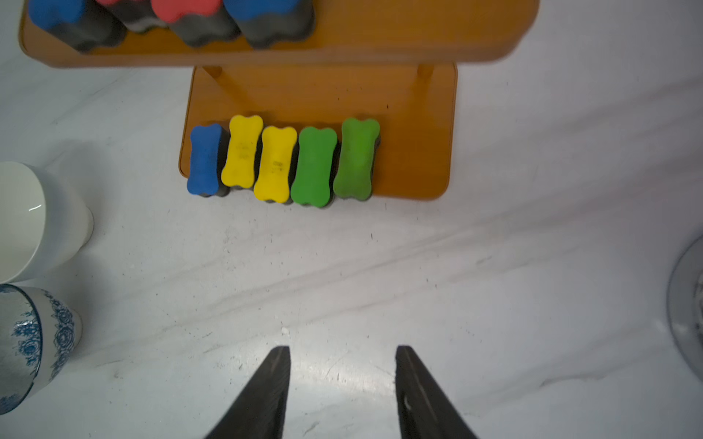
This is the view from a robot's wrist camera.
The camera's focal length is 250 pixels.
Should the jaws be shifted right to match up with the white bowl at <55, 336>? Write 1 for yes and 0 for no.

0

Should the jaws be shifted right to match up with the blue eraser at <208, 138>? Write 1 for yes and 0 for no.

0

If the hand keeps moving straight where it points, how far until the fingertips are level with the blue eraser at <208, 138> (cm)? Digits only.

20.1

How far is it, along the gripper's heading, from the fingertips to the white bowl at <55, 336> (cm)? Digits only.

11.1

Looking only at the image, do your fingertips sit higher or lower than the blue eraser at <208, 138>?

lower

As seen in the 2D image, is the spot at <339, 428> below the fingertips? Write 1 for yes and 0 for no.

1

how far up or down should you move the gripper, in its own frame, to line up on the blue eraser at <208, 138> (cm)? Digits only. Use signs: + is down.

-4.4

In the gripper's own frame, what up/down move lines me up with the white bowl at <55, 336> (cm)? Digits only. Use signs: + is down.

12.5

